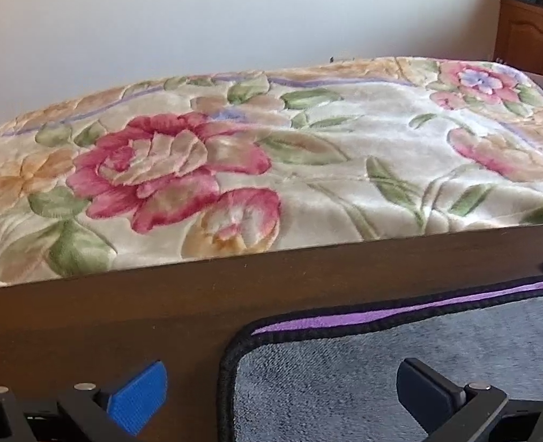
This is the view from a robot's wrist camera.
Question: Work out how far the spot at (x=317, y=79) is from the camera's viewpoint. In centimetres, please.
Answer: The camera is 68.8 cm from the spot at (x=317, y=79).

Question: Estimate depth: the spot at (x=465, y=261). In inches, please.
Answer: I'd estimate 12.0 in.

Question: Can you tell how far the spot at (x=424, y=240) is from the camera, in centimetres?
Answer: About 32.8 cm from the camera.

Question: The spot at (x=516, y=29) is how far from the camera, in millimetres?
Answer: It's about 1297 mm away.

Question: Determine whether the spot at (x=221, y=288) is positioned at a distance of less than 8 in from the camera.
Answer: No

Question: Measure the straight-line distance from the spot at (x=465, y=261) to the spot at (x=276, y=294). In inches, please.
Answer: approx 6.4 in

